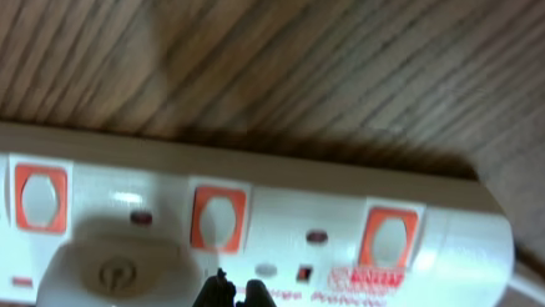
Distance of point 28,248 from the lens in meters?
approximately 0.123 m
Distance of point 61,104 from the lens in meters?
approximately 0.123 m
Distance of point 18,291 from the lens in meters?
approximately 0.132 m
